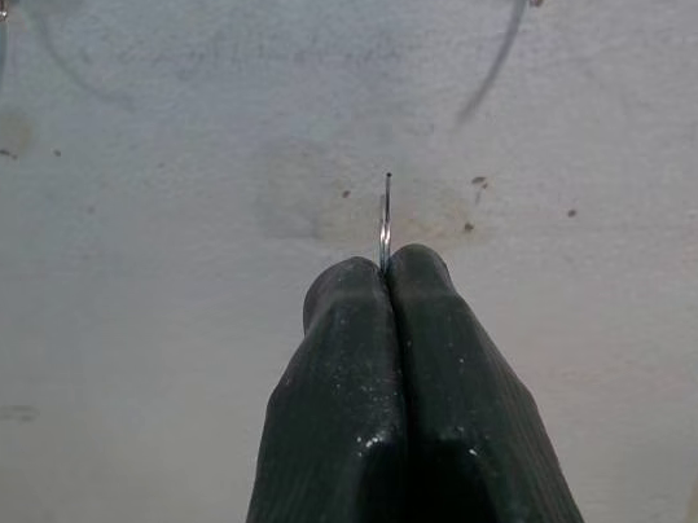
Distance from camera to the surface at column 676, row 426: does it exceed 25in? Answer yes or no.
no
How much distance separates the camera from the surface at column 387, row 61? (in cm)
About 23.3cm.
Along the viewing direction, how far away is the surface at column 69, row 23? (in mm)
The camera is 234mm from the surface at column 69, row 23.
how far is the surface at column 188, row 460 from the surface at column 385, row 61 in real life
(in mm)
Roughly 282mm in a straight line.
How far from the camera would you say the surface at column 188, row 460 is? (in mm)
It's 355mm away.
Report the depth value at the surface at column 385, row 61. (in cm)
About 23.3cm.
